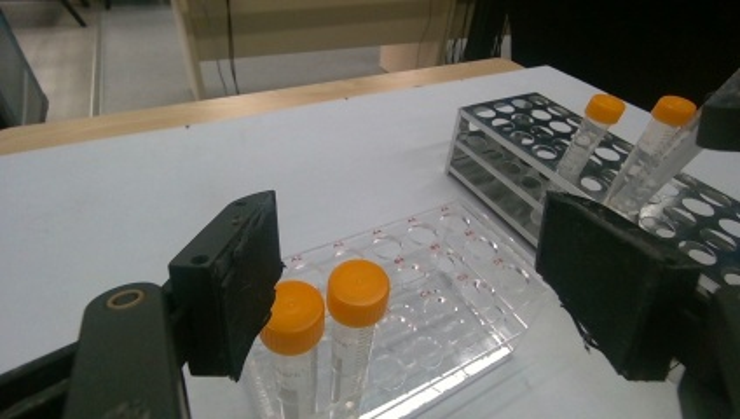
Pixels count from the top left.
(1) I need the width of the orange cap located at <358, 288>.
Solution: From the image, the width of the orange cap located at <358, 288> is estimated at 2.0 cm.
